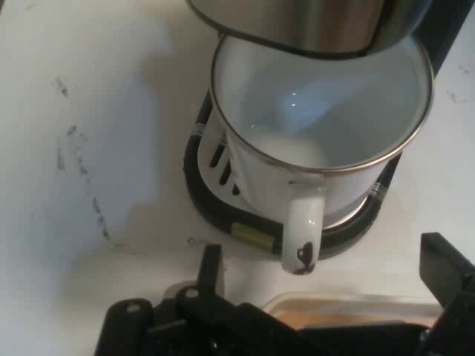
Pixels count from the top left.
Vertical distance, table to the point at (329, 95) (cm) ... 6
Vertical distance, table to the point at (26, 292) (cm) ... 0
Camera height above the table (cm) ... 24
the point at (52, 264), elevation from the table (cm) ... 0
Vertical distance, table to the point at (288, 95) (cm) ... 5
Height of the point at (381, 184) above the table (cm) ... 2
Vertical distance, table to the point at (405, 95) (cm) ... 9
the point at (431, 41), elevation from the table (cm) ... 8
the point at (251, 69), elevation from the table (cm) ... 8
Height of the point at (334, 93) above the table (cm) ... 6
